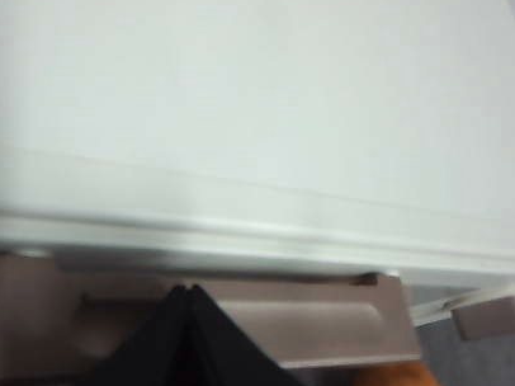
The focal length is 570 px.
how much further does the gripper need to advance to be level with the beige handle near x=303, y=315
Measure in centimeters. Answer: 2.4
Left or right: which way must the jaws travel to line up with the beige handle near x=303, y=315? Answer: right
